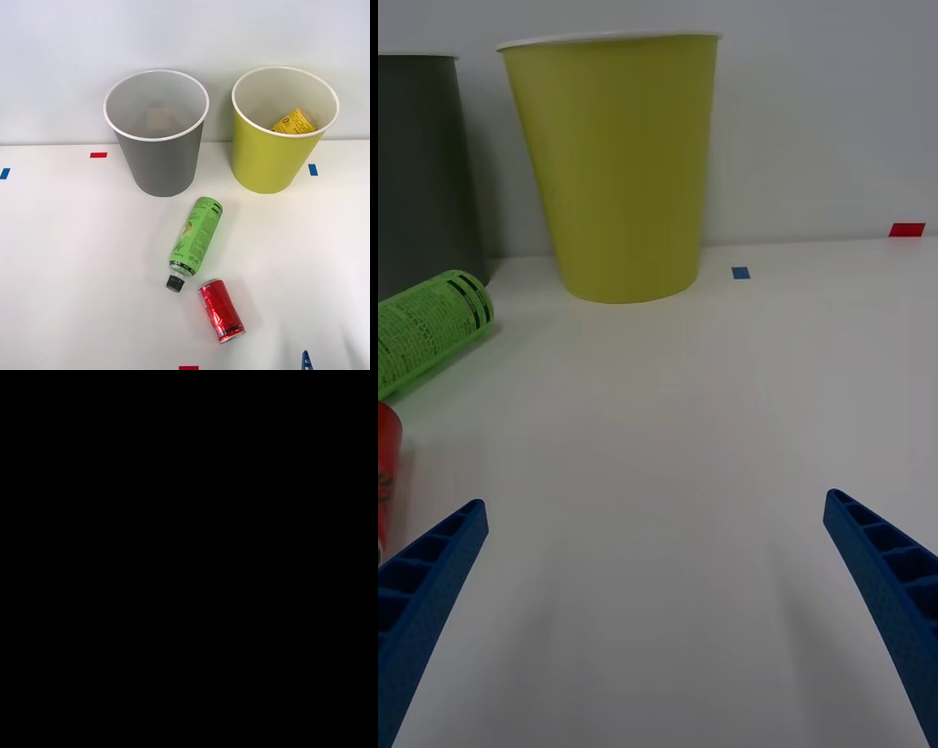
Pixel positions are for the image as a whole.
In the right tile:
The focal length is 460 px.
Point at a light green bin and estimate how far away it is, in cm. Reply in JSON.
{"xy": [616, 165], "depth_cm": 40.1}
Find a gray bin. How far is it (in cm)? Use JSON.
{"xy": [419, 165], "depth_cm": 42.2}
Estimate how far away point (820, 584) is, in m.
0.213
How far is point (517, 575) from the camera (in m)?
0.225
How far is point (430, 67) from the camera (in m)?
0.404
